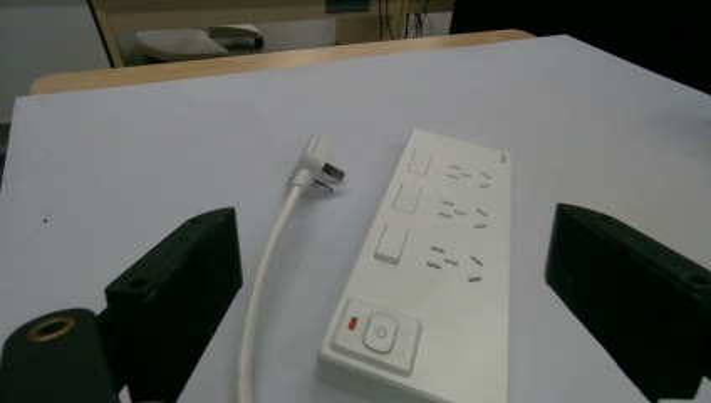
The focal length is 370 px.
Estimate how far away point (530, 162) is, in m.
0.342
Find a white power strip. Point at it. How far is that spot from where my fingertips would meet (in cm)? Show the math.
Where the fingertips would meet: at (386, 225), depth ≈ 11.4 cm
White power strip: at (416, 343), depth ≈ 16.8 cm
Forward = object depth - fingertip depth = 16.8 - 11.4 = 5.4 cm
Right of the fingertips ≈ 1.9 cm
Down from the fingertips ≈ 5.8 cm
Distance = √(forward² + right² + down²) = √(5.4² + 1.9² + 5.8²) = 8.1 cm
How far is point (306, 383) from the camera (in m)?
0.175
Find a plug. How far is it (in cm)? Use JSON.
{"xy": [312, 163], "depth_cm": 25.2}
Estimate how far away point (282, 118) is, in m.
0.351
